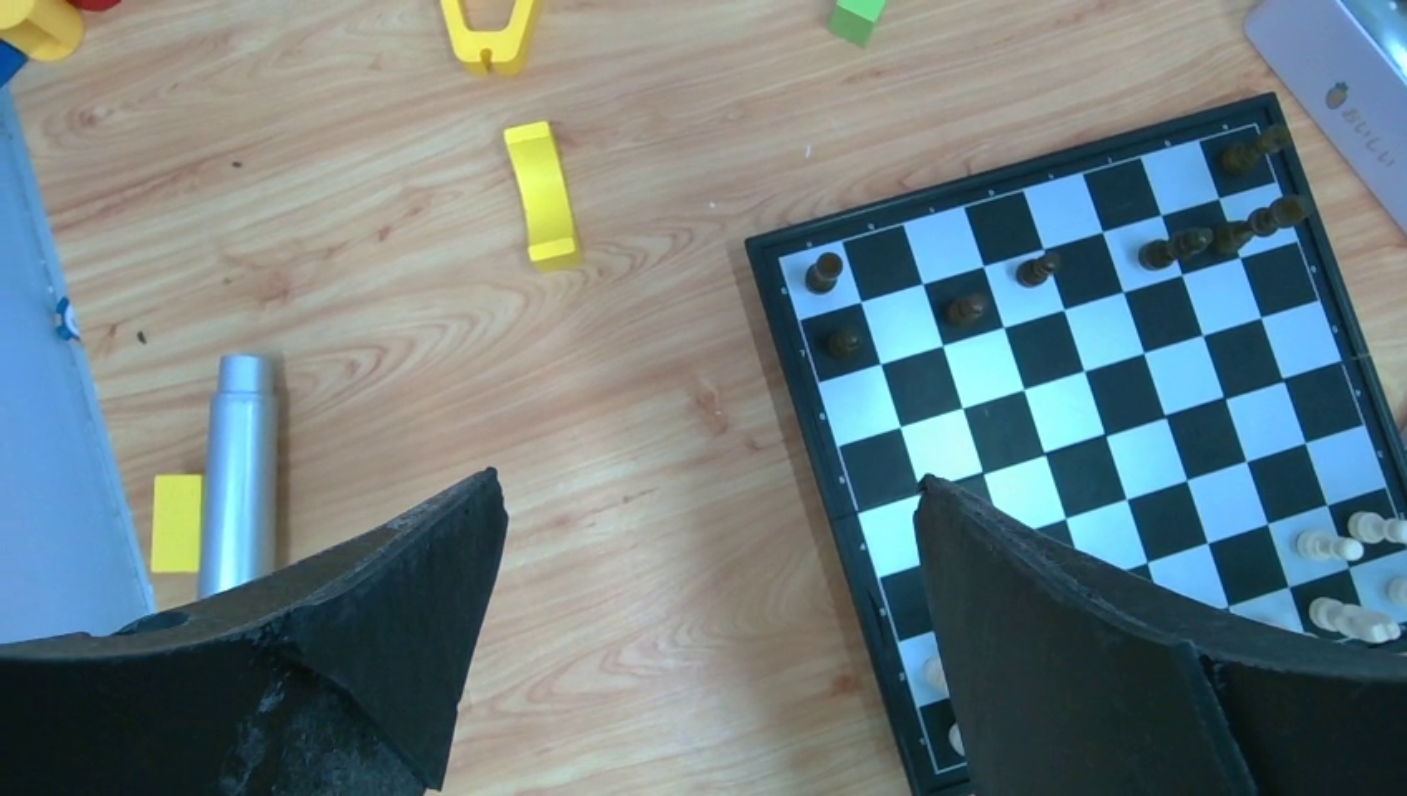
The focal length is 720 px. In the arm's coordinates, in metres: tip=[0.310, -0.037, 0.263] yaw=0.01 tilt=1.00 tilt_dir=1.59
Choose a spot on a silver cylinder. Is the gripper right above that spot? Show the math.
Silver cylinder: at (241, 451)
Where the gripper would land: (712, 485)
Offset right in the image ≈ -0.243 m
Offset up in the image ≈ 0.013 m
Image right, in the arm's axes = (cos(yaw), sin(yaw)) = (cos(0.01), sin(0.01)) = (1.000, 0.010)
Image up, in the arm's axes = (-sin(yaw), cos(yaw)) = (-0.010, 1.000)
Move = offset right * image right + offset up * image up = -0.243 * (1.000, 0.010) + 0.013 * (-0.010, 1.000) = (-0.243, 0.011) m
New position = tip + move = (0.310, -0.037) + (-0.243, 0.011) = (0.067, -0.026) m
Length of the move = sqrt((-0.243)^2 + 0.011^2) = 0.243 m
Lined up (within 0.02 m)? 0.243 >= 0.02, so no
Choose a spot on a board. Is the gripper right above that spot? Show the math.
Board: at (1150, 405)
Where the gripper would land: (712, 485)
Offset right in the image ≈ 0.238 m
Offset up in the image ≈ 0.047 m
Image right, in the arm's axes = (cos(yaw), sin(yaw)) = (cos(0.01), sin(0.01)) = (1.000, 0.010)
Image up, in the arm's axes = (-sin(yaw), cos(yaw)) = (-0.010, 1.000)
Move = offset right * image right + offset up * image up = 0.238 * (1.000, 0.010) + 0.047 * (-0.010, 1.000) = (0.238, 0.049) m
New position = tip + move = (0.310, -0.037) + (0.238, 0.049) = (0.548, 0.012) m
Length of the move = sqrt(0.238^2 + 0.049^2) = 0.243 m
Lined up (within 0.02 m)? 0.243 >= 0.02, so no
